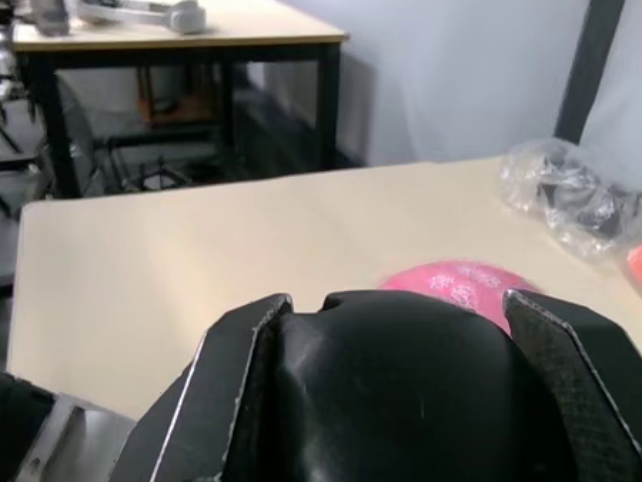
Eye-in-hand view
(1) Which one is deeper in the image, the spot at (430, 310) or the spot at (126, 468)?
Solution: the spot at (430, 310)
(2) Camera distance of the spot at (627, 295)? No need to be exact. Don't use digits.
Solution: five hundred eighty-nine millimetres
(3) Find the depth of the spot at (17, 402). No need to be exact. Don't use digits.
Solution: two hundred eighty-nine millimetres
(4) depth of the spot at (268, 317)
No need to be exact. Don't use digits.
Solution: eighty-three millimetres
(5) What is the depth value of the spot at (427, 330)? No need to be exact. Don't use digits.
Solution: seventy-nine millimetres
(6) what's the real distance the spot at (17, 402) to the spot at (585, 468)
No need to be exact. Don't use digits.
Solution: two hundred ninety-eight millimetres
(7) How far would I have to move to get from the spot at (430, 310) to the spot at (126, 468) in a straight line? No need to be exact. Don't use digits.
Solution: forty-seven millimetres
